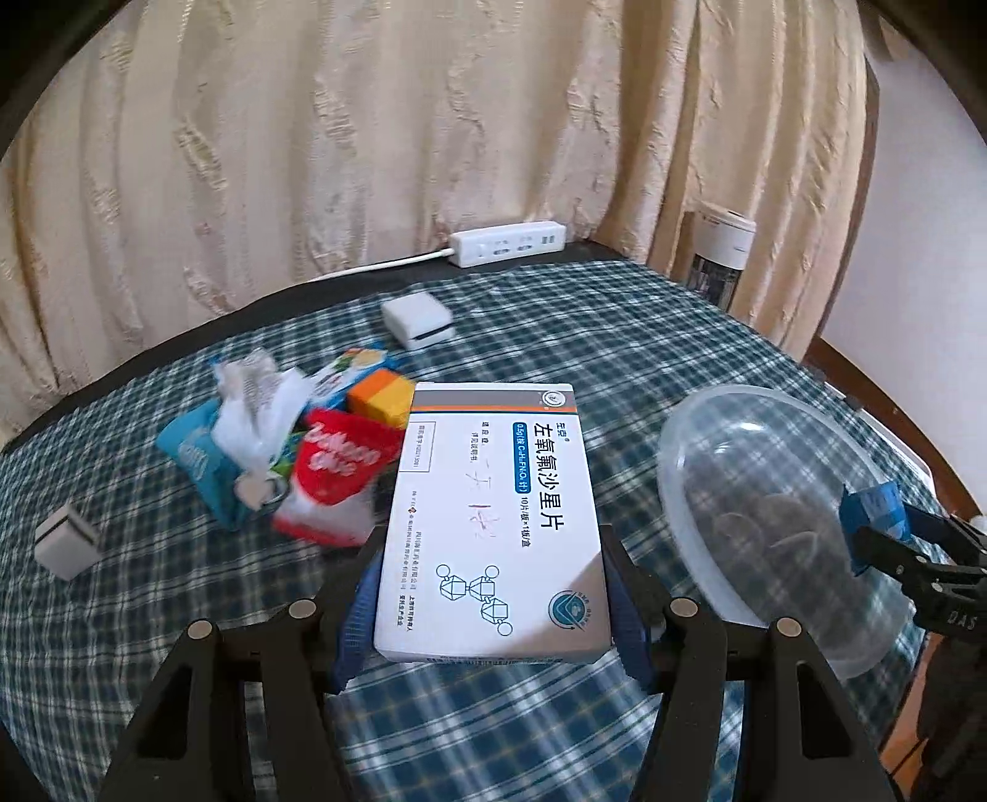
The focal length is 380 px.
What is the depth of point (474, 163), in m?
0.413
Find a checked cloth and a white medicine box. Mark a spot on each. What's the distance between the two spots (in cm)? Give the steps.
Checked cloth: at (440, 733), depth: about 12.6 cm
White medicine box: at (491, 572), depth: about 10.0 cm
Gap across the image: about 9.5 cm
Depth gap = 12.6 - 10.0 = 2.6 cm
Total distance = sqrt(gap across the image^2 + depth gap^2) = sqrt(9.5^2 + 2.6^2) = 9.8 cm
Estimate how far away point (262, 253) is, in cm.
36.6
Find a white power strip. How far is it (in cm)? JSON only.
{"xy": [481, 246], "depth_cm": 47.0}
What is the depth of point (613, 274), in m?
0.485
